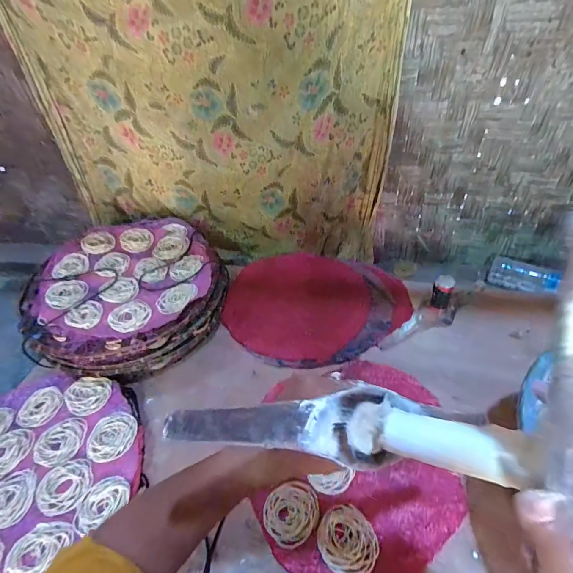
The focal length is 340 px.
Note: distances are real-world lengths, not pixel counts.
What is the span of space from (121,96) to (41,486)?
76.9 centimetres

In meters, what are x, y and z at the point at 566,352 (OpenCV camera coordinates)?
(0.141, 0.034, 0.172)

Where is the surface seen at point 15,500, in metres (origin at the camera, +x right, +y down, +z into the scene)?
(-0.418, 0.331, 0.527)

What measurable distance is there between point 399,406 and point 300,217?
0.654 meters

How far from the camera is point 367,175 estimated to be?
0.859 metres

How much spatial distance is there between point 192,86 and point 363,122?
37.7 centimetres

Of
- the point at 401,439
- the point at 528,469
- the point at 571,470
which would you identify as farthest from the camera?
the point at 401,439

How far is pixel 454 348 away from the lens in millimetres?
689

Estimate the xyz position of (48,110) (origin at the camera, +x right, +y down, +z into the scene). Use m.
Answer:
(-0.586, -0.434, 0.840)

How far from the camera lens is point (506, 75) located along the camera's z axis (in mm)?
686

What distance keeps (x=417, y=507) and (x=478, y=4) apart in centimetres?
85.6

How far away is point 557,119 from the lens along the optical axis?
0.722 metres

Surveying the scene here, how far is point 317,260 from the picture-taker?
94.1cm

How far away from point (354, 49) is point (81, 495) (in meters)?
0.903

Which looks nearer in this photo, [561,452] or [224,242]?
[561,452]

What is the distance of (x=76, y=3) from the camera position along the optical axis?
2.112 feet

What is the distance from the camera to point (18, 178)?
117.7cm

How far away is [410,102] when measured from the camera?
75.7 centimetres

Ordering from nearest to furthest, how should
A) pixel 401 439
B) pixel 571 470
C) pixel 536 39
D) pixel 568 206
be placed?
pixel 571 470
pixel 401 439
pixel 536 39
pixel 568 206

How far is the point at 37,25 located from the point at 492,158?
40.16 inches

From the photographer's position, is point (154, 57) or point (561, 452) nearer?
point (561, 452)

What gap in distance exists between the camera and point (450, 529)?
1.527ft

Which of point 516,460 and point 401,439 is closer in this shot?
point 516,460
